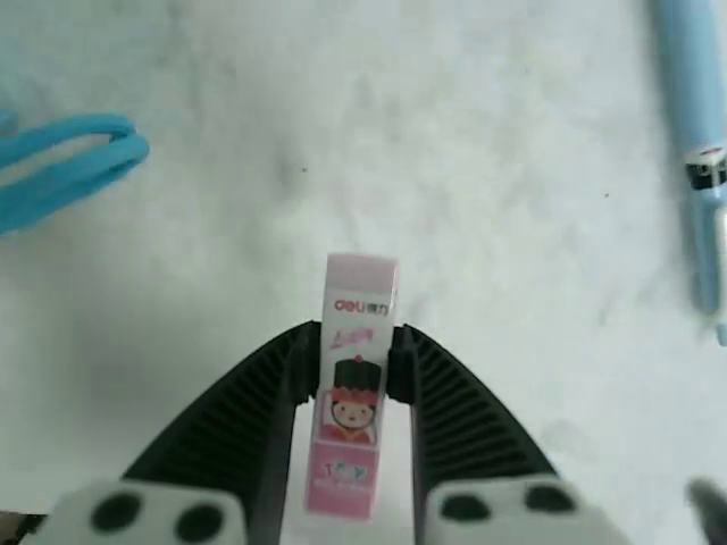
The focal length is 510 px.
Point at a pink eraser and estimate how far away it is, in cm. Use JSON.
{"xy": [360, 299], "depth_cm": 13.2}
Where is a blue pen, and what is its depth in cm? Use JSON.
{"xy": [694, 114], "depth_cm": 15.6}
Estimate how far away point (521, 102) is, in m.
0.15
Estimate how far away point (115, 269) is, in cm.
18.1
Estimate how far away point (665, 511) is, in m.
0.24
